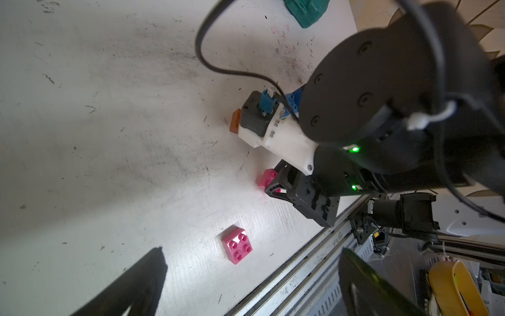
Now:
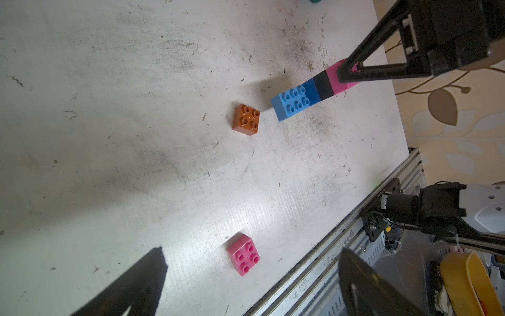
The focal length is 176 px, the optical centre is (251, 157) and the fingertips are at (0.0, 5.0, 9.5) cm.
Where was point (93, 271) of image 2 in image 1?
[99, 249]
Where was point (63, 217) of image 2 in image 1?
[77, 197]
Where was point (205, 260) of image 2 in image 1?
[201, 248]
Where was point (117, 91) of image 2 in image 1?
[131, 92]
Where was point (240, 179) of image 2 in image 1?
[235, 176]
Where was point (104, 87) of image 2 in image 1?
[121, 87]
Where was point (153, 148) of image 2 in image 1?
[159, 142]
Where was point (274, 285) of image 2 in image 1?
[265, 279]
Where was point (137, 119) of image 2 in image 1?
[147, 117]
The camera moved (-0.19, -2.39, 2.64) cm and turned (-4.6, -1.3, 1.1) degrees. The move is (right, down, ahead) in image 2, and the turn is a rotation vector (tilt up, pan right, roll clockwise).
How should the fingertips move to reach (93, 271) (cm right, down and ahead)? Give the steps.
Same point in image 1: (99, 249)
Lens distortion: small
Without the rotation = (99, 249) rotated by (4.6, 1.3, -1.1) degrees = (113, 233)
Disparity in y = 233 − 271 = -38 px
Pixels from centre = 233 − 157 = 76 px
Depth = (focal length × move down − pixels from centre × move ahead) ÷ disparity = (176 × (-2.39) − 76 × 2.64) ÷ (-38) = (-420.64 − 200.64) ÷ (-38) = -621.28 ÷ (-38) = 16.3 cm
Right of the camera ≈ -14.7 cm
Down from the camera ≈ 9.9 cm
Offset = (right, down, depth) − fingertips = (-14.7, 9.9, 16.3) − (0.0, 5.0, 9.5) = (-14.7, 4.9, 6.8) cm
Between the fingers? no
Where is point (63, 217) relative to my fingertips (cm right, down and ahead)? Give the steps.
Same point in image 1: (77, 197)
Lens distortion: small
Without the rotation = (77, 197) rotated by (4.6, 1.3, -1.1) degrees = (88, 185)
Disparity in y = 185 − 217 = -32 px
Pixels from centre = 185 − 157 = 28 px
Depth = (focal length × move down − pixels from centre × move ahead) ÷ disparity = (176 × (-2.39) − 28 × 2.64) ÷ (-32) = (-420.64 − 73.92) ÷ (-32) = -494.56 ÷ (-32) = 15.5 cm
Right of the camera ≈ -16.7 cm
Down from the camera ≈ 4.9 cm
Offset = (right, down, depth) − fingertips = (-16.7, 4.9, 15.5) − (0.0, 5.0, 9.5) = (-16.7, -0.1, 6.0) cm
Between the fingers? no
